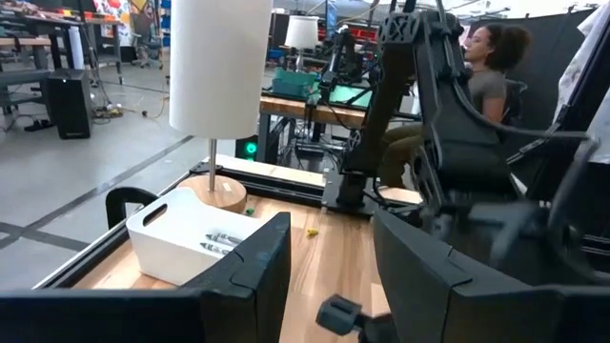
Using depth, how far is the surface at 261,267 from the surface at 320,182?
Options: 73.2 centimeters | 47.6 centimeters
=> 73.2 centimeters
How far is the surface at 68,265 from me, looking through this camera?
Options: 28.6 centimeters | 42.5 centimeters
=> 42.5 centimeters
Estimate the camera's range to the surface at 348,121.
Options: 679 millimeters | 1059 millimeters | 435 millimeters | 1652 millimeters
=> 1652 millimeters
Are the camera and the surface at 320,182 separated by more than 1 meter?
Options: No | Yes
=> No
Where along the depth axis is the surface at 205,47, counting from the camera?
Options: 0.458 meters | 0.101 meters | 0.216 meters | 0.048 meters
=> 0.458 meters
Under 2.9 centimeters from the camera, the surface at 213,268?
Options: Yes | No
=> No
